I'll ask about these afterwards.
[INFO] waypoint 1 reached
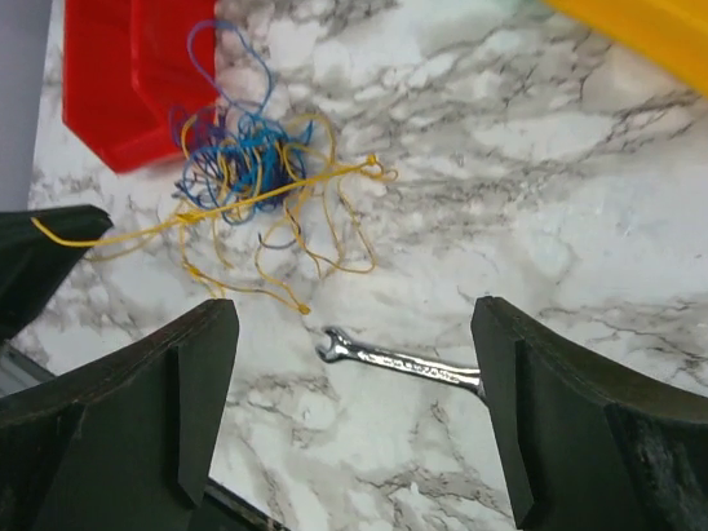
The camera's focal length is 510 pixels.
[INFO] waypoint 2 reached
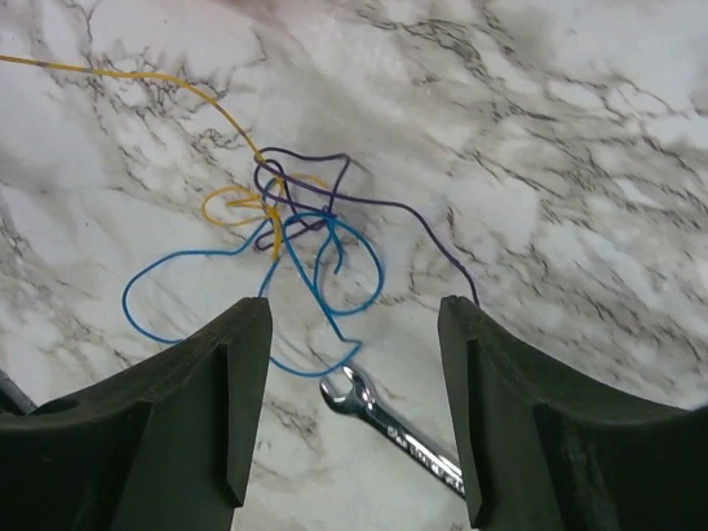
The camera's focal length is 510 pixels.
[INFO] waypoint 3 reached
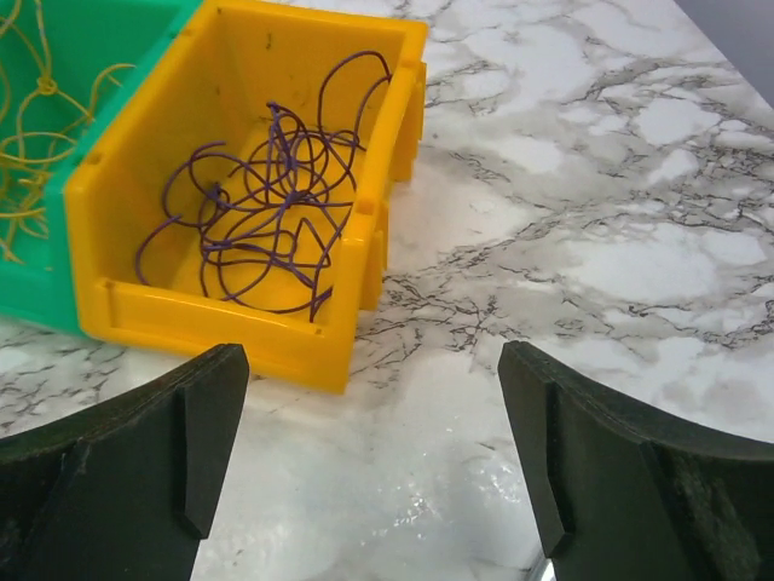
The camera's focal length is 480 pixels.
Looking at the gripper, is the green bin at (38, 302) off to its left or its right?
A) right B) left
B
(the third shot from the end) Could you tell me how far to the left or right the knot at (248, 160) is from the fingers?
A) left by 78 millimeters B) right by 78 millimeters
A
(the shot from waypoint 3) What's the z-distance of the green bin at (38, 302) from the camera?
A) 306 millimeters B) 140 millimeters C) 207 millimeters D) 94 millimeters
C
